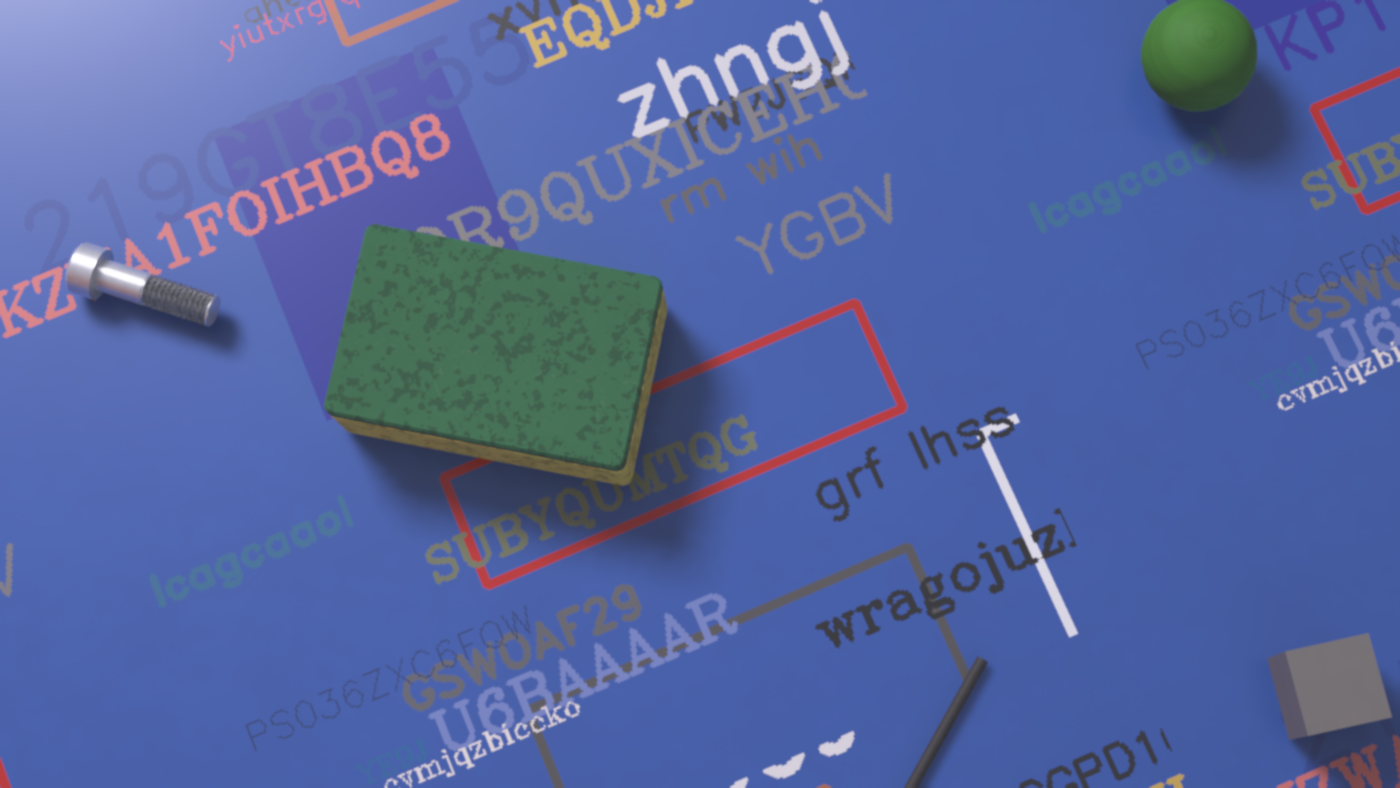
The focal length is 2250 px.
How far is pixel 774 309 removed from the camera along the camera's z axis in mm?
792

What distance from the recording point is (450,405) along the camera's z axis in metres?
0.751

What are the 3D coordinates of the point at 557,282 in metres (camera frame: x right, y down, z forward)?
(-0.048, -0.038, 0.758)

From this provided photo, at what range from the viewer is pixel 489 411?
750mm

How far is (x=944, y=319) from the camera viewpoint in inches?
31.06

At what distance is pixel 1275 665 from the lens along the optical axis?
0.752 metres

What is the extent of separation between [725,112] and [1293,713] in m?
0.286

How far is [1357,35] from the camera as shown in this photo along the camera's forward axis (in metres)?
0.804

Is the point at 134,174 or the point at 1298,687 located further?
the point at 134,174

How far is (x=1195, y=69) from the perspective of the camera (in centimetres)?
76.6

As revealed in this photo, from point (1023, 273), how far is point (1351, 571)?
0.497 feet

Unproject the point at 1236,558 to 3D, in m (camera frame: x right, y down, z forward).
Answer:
(0.184, 0.056, 0.769)

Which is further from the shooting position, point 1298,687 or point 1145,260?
point 1145,260

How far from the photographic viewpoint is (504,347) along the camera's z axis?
75.5cm

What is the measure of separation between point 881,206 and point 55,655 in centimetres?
32.8

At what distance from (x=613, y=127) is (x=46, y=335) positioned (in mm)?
215

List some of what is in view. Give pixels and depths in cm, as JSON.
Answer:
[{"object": "bolt", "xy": [136, 286], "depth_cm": 78.6}, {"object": "ball", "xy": [1199, 54], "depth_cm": 76.5}]
